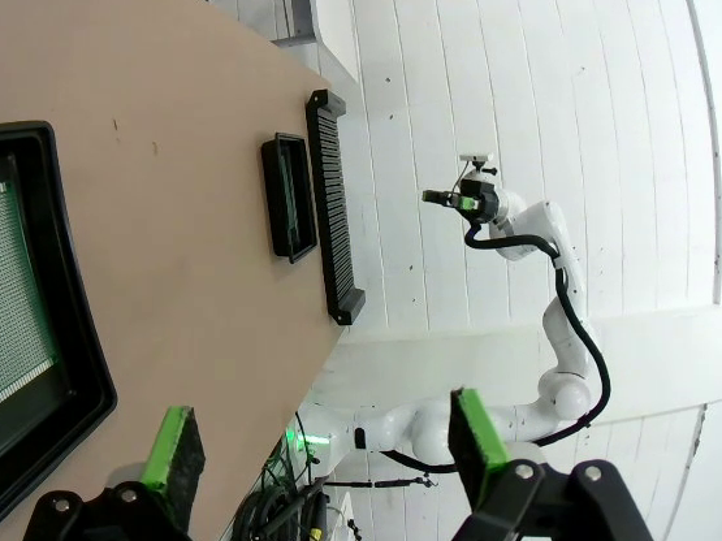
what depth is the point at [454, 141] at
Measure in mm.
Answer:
The point at [454, 141] has a depth from the camera of 1968 millimeters.
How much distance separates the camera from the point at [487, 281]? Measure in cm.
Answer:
The point at [487, 281] lies at roughly 206.3 centimeters from the camera.
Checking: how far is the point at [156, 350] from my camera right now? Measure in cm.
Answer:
The camera sees the point at [156, 350] at a depth of 37.1 centimeters.
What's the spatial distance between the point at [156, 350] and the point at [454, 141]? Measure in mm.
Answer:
The 3D distance between the point at [156, 350] and the point at [454, 141] comes to 1813 millimeters.
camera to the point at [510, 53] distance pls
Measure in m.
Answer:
The point at [510, 53] has a depth from the camera of 1.856 meters.
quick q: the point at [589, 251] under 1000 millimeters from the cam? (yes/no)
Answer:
No
